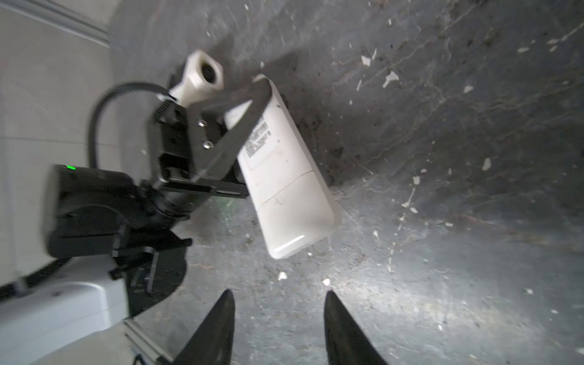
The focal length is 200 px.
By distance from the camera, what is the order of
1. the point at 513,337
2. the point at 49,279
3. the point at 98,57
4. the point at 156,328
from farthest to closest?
the point at 98,57 > the point at 156,328 > the point at 49,279 > the point at 513,337

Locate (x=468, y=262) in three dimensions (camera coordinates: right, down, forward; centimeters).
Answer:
(12.2, 4.8, 13.2)

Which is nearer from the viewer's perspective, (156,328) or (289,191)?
(289,191)

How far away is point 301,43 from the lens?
194 millimetres

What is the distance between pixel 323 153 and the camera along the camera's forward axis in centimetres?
18.7

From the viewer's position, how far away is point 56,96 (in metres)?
0.490

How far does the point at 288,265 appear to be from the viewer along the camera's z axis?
21.7cm

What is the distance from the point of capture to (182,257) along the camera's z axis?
23.5cm

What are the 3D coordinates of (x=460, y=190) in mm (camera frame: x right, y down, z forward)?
(117, 5, 132)

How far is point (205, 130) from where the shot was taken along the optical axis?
165 millimetres

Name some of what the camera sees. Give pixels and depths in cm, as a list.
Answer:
- cover (293, 214): 13.2 cm

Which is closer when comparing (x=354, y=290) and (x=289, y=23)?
(x=354, y=290)

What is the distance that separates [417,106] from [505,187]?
6.8cm

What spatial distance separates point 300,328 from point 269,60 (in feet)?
0.875

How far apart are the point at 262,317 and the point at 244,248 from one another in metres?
0.079

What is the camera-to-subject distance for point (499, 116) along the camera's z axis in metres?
0.120

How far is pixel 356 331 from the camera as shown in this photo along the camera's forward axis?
6.7cm

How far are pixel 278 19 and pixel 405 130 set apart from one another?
16.4cm
